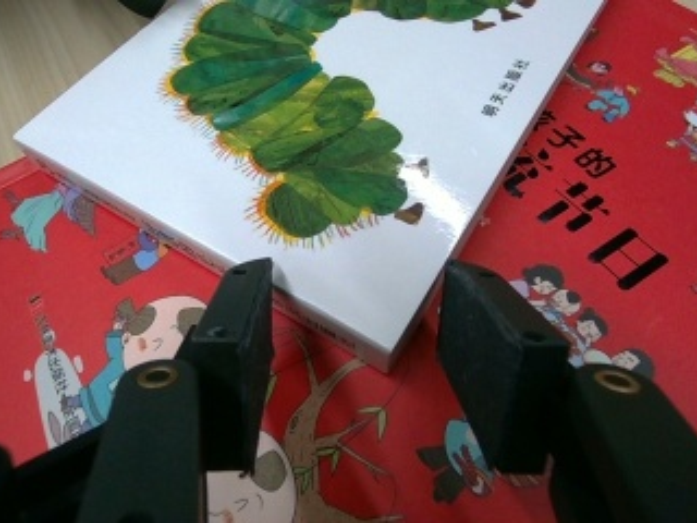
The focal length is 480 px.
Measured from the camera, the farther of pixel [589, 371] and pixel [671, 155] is pixel [671, 155].
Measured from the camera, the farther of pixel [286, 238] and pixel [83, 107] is pixel [83, 107].
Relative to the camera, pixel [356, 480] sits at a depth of 98 mm.
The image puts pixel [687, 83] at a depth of 149 mm.
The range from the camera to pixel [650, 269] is 119 mm.
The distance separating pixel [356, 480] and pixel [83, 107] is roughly 127 mm.
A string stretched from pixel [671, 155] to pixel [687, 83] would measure 30 mm.
